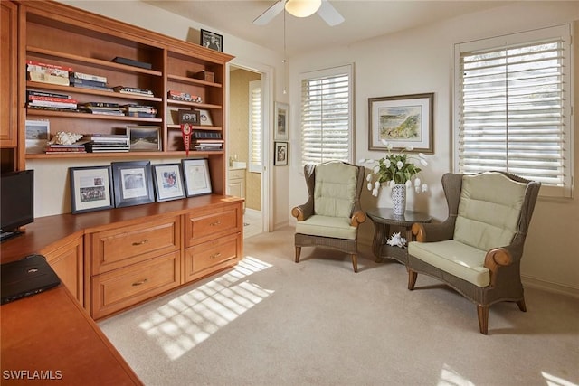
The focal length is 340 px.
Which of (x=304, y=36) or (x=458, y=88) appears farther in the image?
(x=304, y=36)

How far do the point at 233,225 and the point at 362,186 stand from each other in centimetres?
162

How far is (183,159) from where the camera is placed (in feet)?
11.9

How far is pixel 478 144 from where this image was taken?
340 centimetres

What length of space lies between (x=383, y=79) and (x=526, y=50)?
1.44 m

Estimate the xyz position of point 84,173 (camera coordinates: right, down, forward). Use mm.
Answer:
(-1717, -167, 2848)

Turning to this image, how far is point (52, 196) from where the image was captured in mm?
2711

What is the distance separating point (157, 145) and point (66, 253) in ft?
4.53

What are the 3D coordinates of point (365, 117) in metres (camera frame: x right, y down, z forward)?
(0.96, -0.96, 4.30)

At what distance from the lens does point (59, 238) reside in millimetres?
2082

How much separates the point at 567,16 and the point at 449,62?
975 millimetres

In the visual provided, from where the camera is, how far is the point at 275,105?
15.7 feet

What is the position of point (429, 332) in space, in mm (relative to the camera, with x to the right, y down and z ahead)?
(972, 969, 2363)

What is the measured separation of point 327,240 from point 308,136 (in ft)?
6.04

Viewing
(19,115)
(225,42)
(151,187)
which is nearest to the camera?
(19,115)

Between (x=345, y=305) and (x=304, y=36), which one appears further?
(x=304, y=36)

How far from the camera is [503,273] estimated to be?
2.46 metres

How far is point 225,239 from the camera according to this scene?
3.41 m

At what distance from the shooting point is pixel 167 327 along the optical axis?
238 cm

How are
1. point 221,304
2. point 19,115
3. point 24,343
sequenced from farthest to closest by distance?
point 221,304 > point 19,115 > point 24,343

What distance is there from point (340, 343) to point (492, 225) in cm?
164

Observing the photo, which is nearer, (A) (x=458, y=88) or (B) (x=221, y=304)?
(B) (x=221, y=304)

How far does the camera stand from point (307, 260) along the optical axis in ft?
12.5
